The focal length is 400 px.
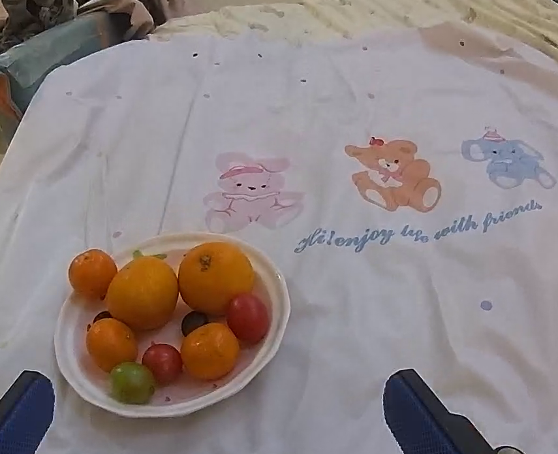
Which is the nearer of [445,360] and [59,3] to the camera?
[445,360]

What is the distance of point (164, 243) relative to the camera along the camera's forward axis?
1.253 feet

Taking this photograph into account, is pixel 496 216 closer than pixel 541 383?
No

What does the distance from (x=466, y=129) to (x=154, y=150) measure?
0.435 meters

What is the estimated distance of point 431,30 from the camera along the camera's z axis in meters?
0.771

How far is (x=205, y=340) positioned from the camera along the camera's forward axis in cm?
27.3

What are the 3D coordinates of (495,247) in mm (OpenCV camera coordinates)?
(205, 15, 339)

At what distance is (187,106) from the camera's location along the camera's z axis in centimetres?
62.5

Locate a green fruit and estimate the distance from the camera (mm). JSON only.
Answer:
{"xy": [130, 381], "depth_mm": 249}

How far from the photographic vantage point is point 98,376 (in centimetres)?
27.1

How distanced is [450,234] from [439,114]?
256 millimetres

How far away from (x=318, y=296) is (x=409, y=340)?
0.084 m

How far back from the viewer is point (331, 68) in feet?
2.322

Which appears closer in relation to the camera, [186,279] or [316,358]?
[316,358]

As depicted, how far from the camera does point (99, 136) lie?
1.861ft

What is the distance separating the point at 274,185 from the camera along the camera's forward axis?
1.503 ft

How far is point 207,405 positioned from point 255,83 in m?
0.563

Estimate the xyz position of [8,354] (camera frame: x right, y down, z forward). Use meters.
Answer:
(-0.232, 0.108, 0.278)
